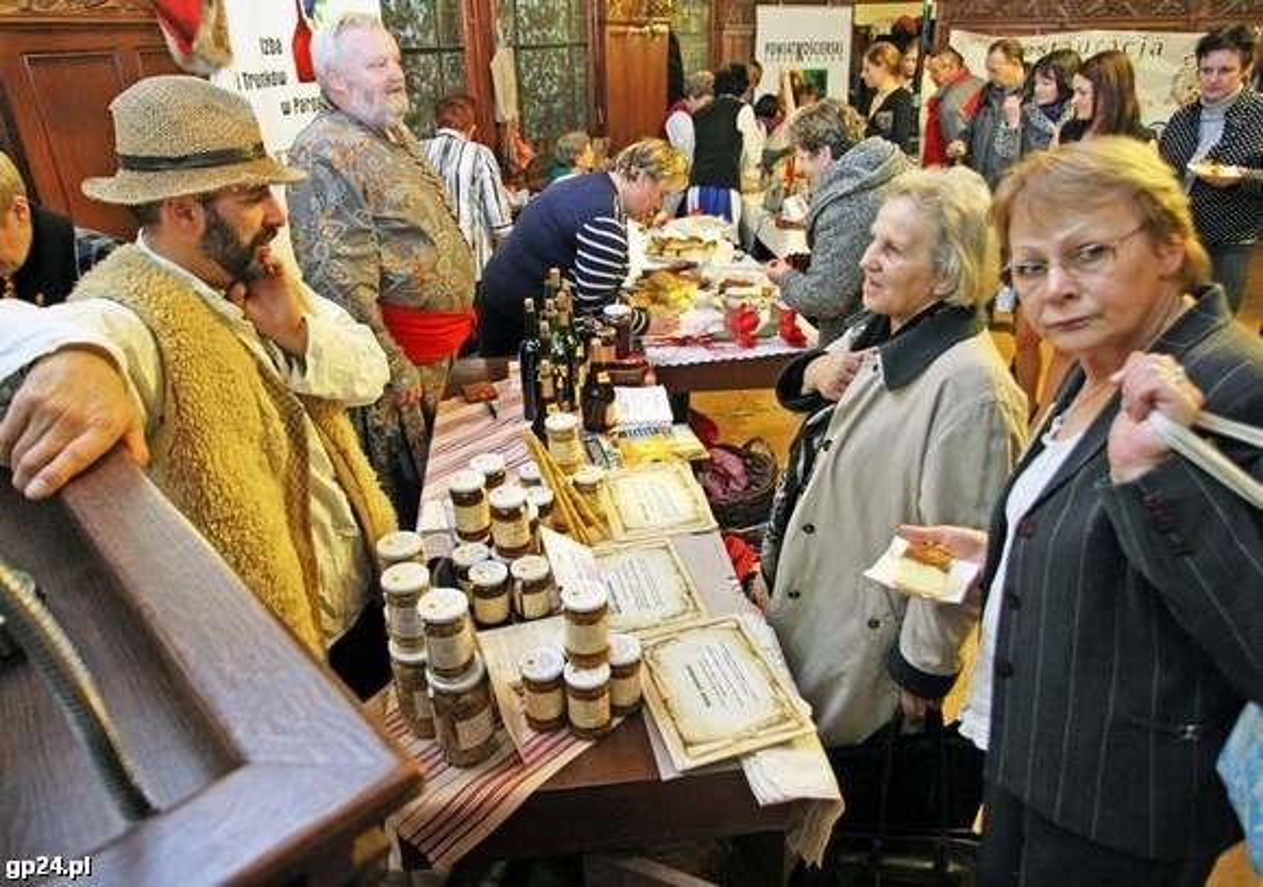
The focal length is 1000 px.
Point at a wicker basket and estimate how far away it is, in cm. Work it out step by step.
Location: (756, 489)
Edge pixels: (734, 528), (761, 439)
Apparent size = √((761 − 734)² + (528 − 439)²) = 93 px
Physical size ≈ 22.5 cm
Distance = focal length × physical size ÷ apparent size = 1000 × 22.5 ÷ 93 = 241.9 cm
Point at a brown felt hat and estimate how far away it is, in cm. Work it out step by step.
Location: (184, 142)
Edge pixels: (114, 144), (303, 173)
Apparent size = √((303 − 114)² + (173 − 144)²) = 191 px
Physical size ≈ 25.0 cm
Distance = focal length × physical size ÷ apparent size = 1000 × 25.0 ÷ 191 = 130.9 cm
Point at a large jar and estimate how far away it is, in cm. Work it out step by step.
Location: (464, 715)
Edge pixels: (469, 766), (473, 657)
Apparent size = √((473 − 469)² + (766 − 657)²) = 109 px
Physical size ≈ 13.5 cm
Distance = focal length × physical size ÷ apparent size = 1000 × 13.5 ÷ 109 = 123.9 cm
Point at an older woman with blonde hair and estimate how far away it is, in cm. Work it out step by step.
Location: (891, 460)
Edge pixels: (843, 783), (952, 168)
Apparent size = √((952 − 843)² + (783 − 168)²) = 625 px
Physical size ≈ 95.3 cm
Distance = focal length × physical size ÷ apparent size = 1000 × 95.3 ÷ 625 = 152.5 cm
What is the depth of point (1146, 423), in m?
1.01
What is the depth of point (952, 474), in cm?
142.7
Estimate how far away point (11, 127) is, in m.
2.04
